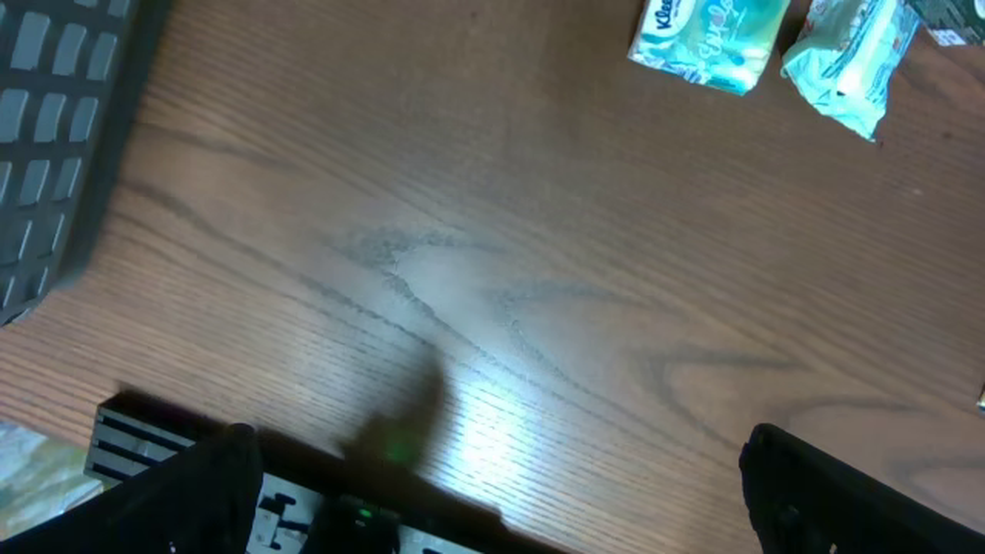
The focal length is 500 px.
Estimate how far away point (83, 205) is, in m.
0.315
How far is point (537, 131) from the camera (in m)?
0.314
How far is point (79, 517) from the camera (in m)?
0.063
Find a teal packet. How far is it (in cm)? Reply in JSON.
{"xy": [842, 59], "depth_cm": 25.8}
